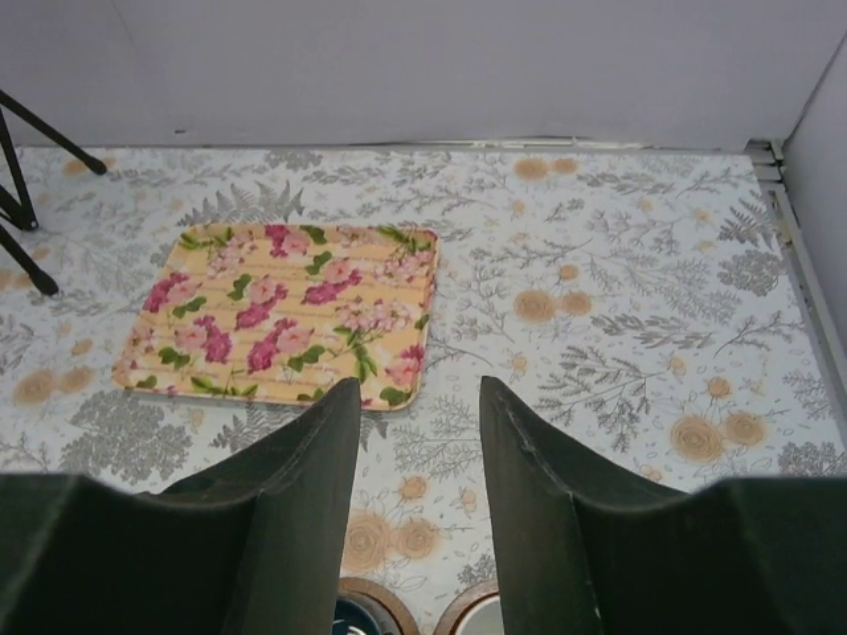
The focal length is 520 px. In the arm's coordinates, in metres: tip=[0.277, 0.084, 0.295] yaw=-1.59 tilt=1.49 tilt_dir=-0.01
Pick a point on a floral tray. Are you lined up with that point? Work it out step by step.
Floral tray: at (260, 311)
Going straight down, the gripper lands at: (459, 572)
Offset right in the image ≈ -0.194 m
Offset up in the image ≈ 0.243 m
Image right, in the arm's axes = (cos(yaw), sin(yaw)) = (cos(-1.59), sin(-1.59)) = (-0.019, -1.000)
Image up, in the arm's axes = (-sin(yaw), cos(yaw)) = (1.000, -0.019)
Move = offset right × image right + offset up × image up = -0.194 × (-0.019, -1.000) + 0.243 × (1.000, -0.019) = (0.247, 0.189) m
New position = tip + move = (0.277, 0.084) + (0.247, 0.189) = (0.524, 0.273) m
Distance to move = √(0.247² + 0.189²) = 0.311 m
Lined up (within 0.02 m)? 0.311 ≥ 0.02, so no
